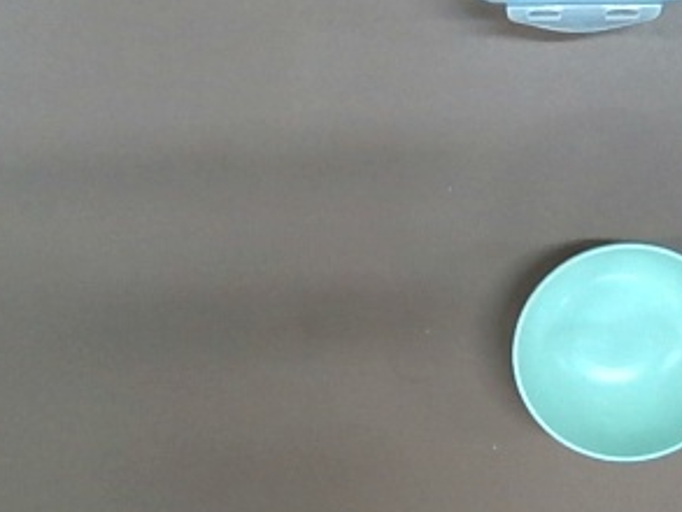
(1) So is the spot at pixel (350, 350) further from the camera than 130 centimeters, would you say?
a. No
b. Yes
Solution: a
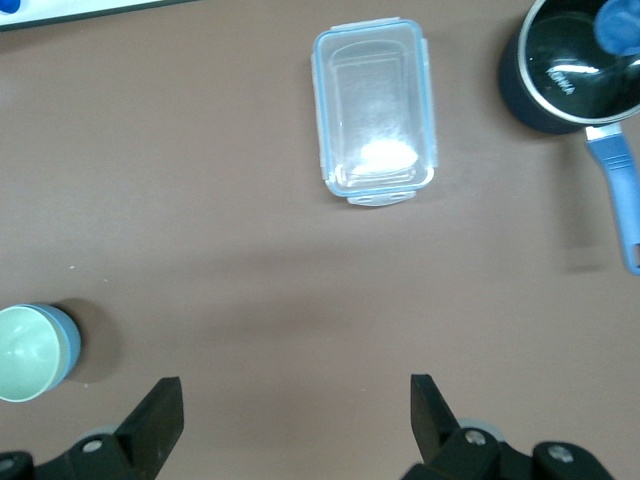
(2) So is the spot at pixel (424, 406) further from the camera than 7.1 centimeters, would you say?
a. Yes
b. No
Solution: a
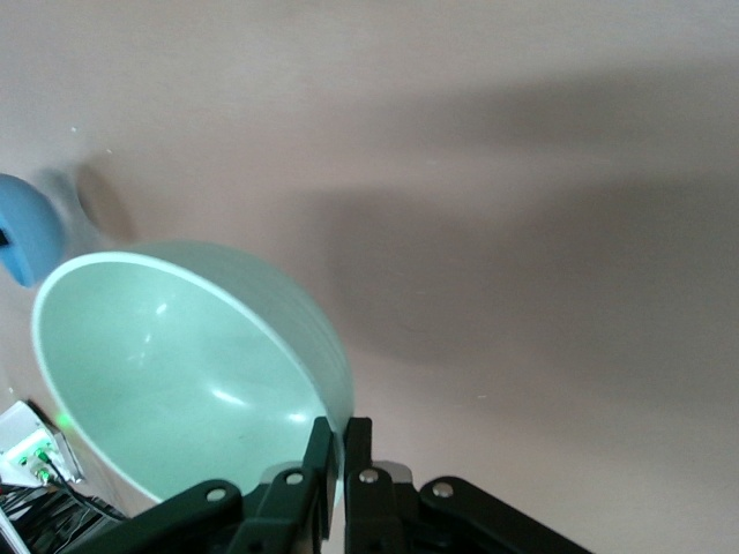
(3) So is the spot at pixel (154, 180) further from the camera than 87 centimeters, would you say?
a. Yes
b. No
Solution: b
